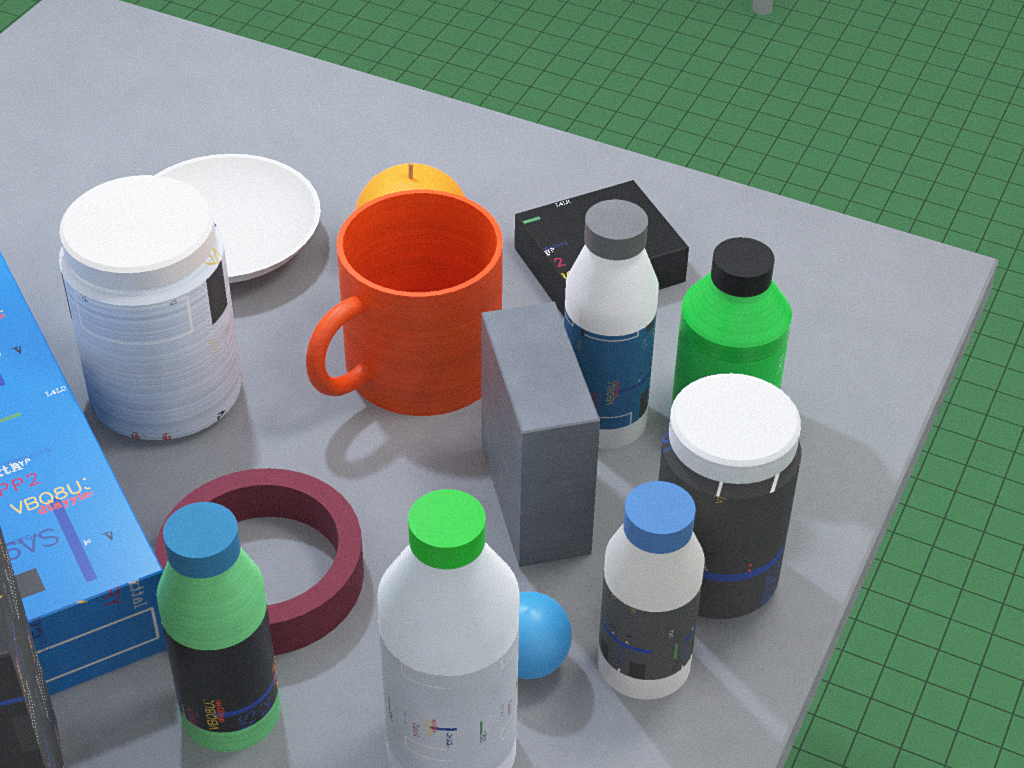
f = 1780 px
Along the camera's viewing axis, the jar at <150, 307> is 86.1cm out.
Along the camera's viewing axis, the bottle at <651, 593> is 76.6cm out.
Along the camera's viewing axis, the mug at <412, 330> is 90.4cm out.
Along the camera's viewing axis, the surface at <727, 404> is 79.9cm out.
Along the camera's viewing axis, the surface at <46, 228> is 105.5cm out.
